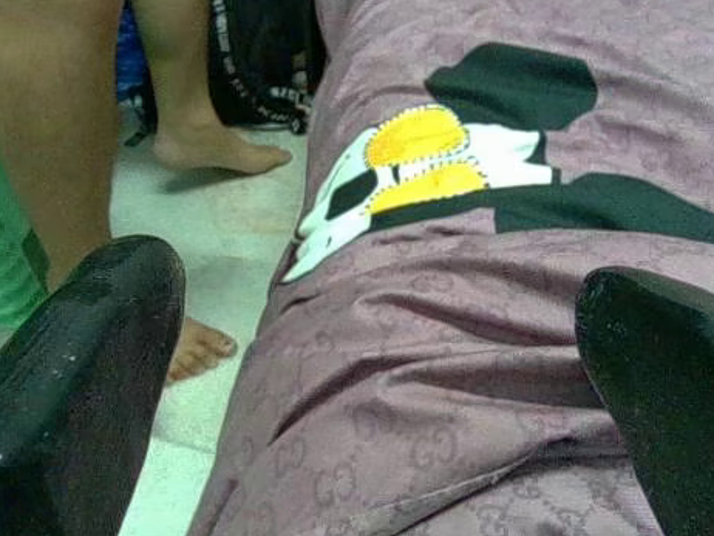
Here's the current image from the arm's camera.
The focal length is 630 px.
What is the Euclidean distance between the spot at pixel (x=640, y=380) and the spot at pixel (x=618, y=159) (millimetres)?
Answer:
Around 293 mm, point to point.
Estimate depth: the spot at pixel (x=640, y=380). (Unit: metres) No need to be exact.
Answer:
0.09 m.
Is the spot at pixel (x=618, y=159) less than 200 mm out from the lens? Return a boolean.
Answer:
false
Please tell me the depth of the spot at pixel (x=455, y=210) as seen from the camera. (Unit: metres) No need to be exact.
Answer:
Looks like 0.30 m.
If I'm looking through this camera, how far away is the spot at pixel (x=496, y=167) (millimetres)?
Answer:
348 mm.
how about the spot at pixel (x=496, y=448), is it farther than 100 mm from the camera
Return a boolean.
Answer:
true
